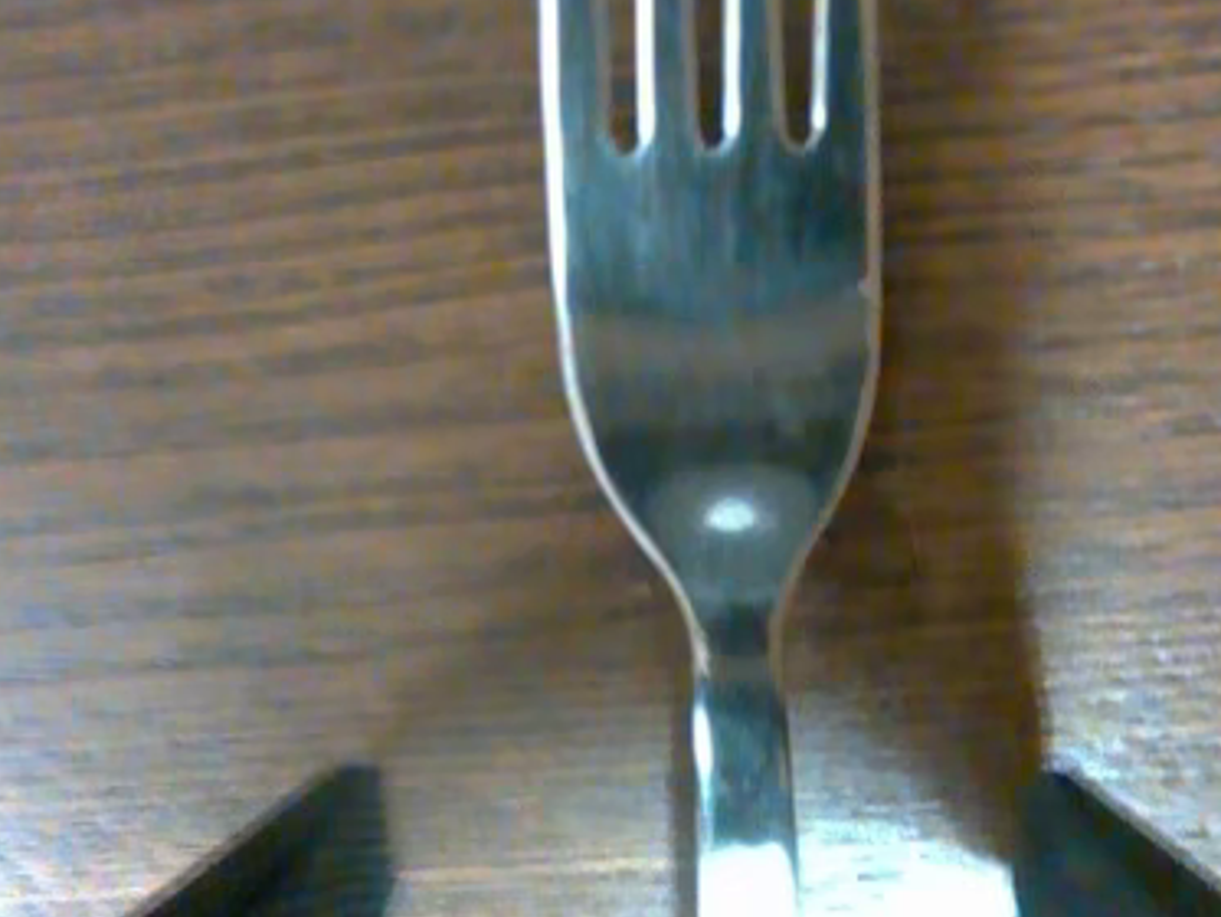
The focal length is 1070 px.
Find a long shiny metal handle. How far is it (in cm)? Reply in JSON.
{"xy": [741, 712], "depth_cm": 9.3}
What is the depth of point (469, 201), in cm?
8.8
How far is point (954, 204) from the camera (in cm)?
8.8
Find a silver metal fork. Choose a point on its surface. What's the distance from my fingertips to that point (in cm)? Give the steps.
Where the fingertips would meet: at (688, 818), depth ≈ 9.5 cm
Silver metal fork: at (711, 234), depth ≈ 8.3 cm
Ahead = object depth − fingertip depth = 8.3 − 9.5 = -1.2 cm
Right of the fingertips ≈ 0.2 cm
Down from the fingertips ≈ -5.0 cm
Distance = √(ahead² + right² + down²) = √((-1.2)² + 0.2² + (-5.0)²) = 5.1 cm
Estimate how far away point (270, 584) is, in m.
0.09
